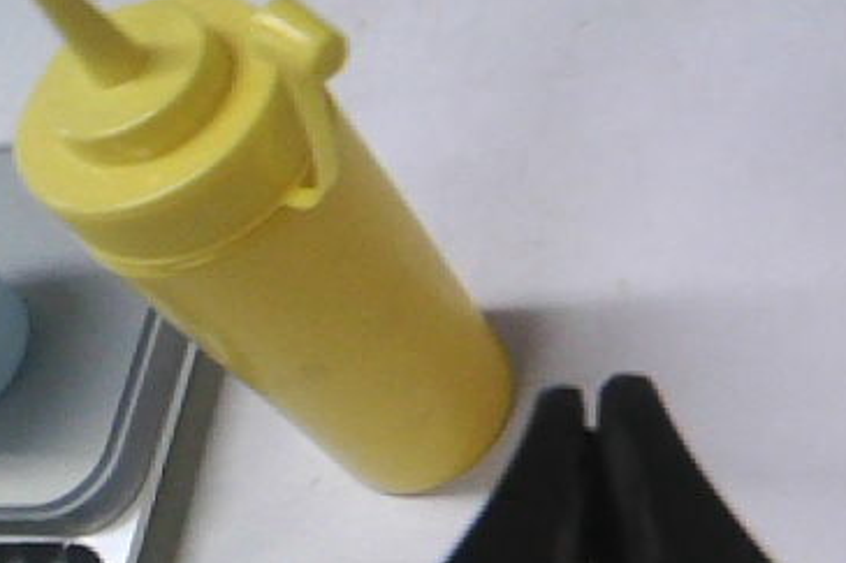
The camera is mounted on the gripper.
Along the gripper's pointing direction, how far is the fingertip plane from the scale near <3, 527>? In centimeters, please.
Roughly 17.9cm

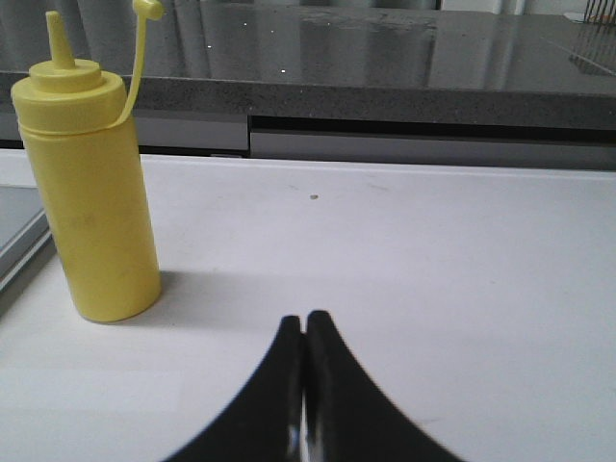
Along the gripper's pointing direction, how far is the fingertip plane from the bottle near <73, 108>? In centimeters, please.
Roughly 16.2cm

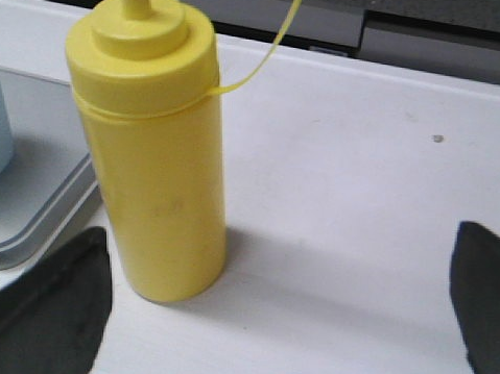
Along the gripper's pointing direction, how far is the fingertip plane from the scale near <7, 220>? In centimeters, please.
Roughly 15.7cm

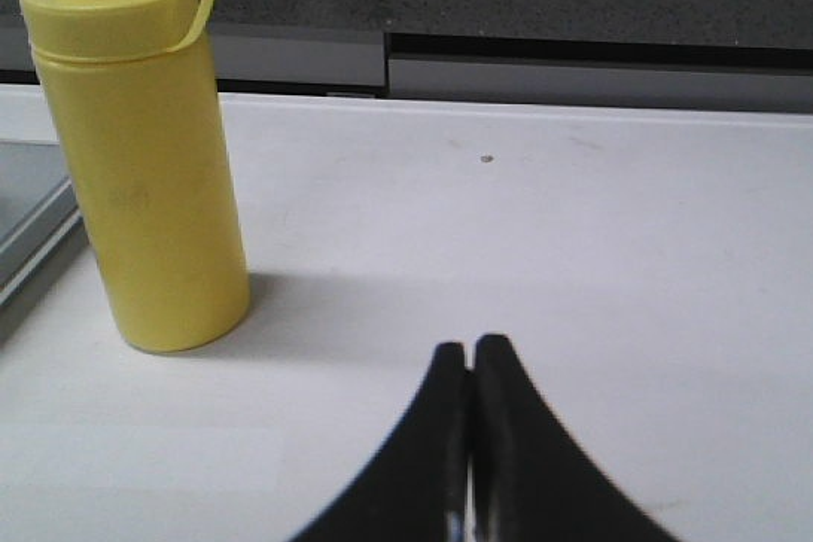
Along the gripper's pointing direction, how far is the fingertip plane from the bottle near <116, 17>? In centimeters, please.
Roughly 16.2cm

